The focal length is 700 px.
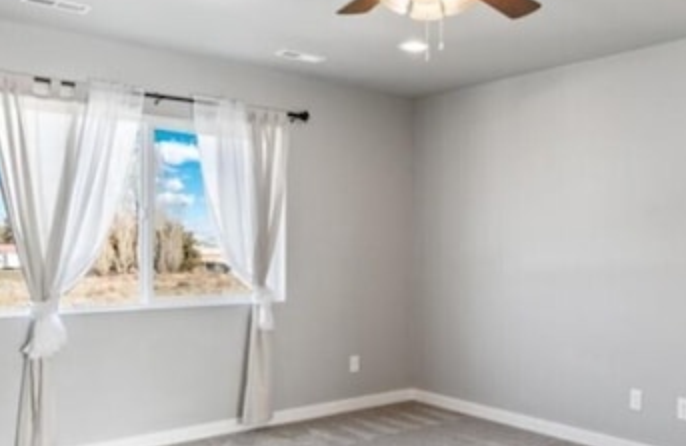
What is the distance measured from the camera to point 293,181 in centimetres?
552

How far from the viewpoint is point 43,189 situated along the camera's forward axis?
177 inches

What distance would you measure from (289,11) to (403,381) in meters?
3.37

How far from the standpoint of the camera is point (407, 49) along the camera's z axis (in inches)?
179

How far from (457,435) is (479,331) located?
931 mm

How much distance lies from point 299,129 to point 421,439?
2.49m

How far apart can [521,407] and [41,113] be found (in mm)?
3763

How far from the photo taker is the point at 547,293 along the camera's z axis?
195 inches

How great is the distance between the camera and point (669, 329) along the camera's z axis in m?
4.16

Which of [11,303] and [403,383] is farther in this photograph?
[403,383]

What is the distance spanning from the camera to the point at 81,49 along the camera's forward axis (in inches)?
185

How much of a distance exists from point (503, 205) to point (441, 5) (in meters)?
2.73

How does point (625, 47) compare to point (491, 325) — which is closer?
point (625, 47)

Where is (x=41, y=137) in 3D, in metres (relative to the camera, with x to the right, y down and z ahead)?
(-1.77, -0.50, 4.54)

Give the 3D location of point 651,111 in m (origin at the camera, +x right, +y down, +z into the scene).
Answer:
(1.97, -0.72, 4.31)

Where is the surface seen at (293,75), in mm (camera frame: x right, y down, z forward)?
(-351, -1110, 5486)

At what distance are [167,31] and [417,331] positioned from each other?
3134mm

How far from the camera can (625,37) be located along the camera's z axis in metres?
4.15

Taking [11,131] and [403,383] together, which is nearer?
[11,131]

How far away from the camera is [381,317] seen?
5.97 m

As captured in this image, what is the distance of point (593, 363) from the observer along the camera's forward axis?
15.1ft
